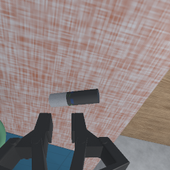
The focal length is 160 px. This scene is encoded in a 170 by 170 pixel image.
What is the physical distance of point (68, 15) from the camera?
11.9 cm

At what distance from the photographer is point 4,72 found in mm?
156

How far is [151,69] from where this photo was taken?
0.142 meters

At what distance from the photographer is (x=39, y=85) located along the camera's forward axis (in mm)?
163

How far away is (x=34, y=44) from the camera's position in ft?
0.443

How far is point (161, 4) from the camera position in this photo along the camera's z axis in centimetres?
11.0

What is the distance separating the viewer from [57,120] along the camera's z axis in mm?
198
